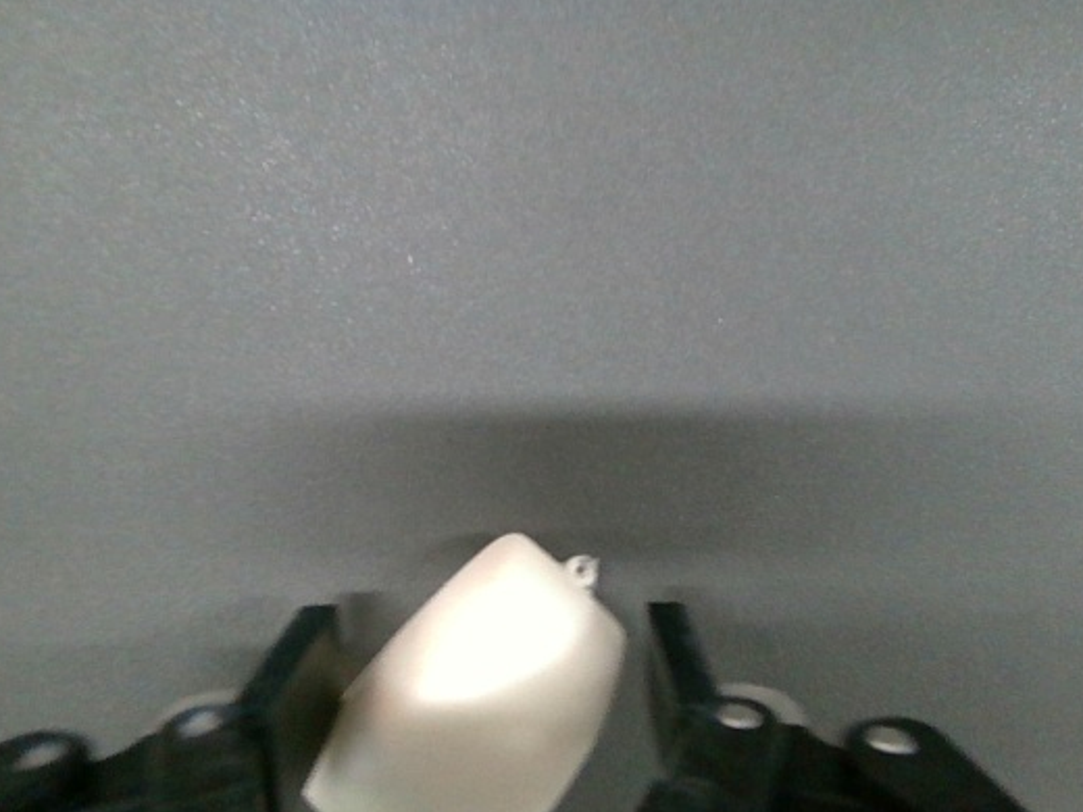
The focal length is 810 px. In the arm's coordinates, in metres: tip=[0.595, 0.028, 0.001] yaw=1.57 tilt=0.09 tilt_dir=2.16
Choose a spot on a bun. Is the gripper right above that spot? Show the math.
Bun: pixel (467, 706)
Where the gripper would land: (495, 676)
Gap right in the picture ≈ -0.005 m
Gap up in the picture ≈ 0.009 m, ignoring height (the point only appears below the landing spot because of the viewpoint)
Picture right, in the arm's axes = (cos(yaw), sin(yaw)) = (cos(1.57), sin(1.57)) = (0.001, 1.000)
Picture up, in the arm's axes = (-sin(yaw), cos(yaw)) = (-1.000, 0.001)
Move = gap right × picture right + gap up × picture up = -0.005 × (0.001, 1.000) + 0.009 × (-1.000, 0.001) = (-0.009, -0.005) m
Target = tip + move = (0.595, 0.028) + (-0.009, -0.005) = (0.586, 0.023) m
Distance to move = √((-0.009)² + (-0.005)²) = 0.010 m
Lined up (within 0.02 m)? 0.010 < 0.02, so yes
